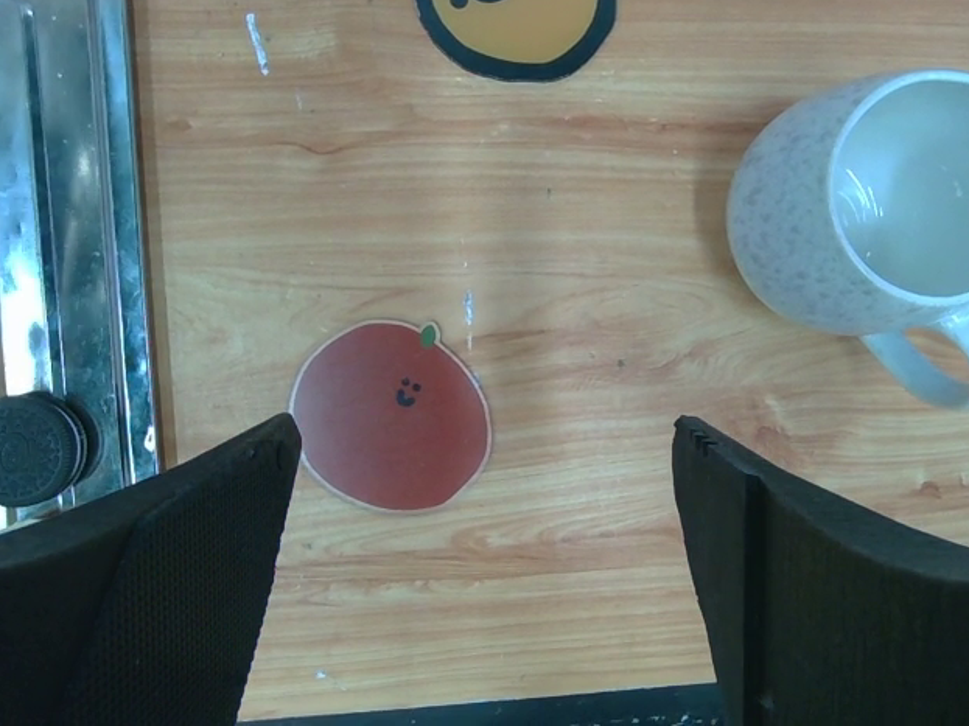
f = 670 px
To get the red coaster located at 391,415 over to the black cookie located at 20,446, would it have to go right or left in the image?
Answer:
left
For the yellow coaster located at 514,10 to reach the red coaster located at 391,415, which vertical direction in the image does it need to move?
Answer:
down
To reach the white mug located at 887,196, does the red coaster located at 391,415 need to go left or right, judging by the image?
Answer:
right
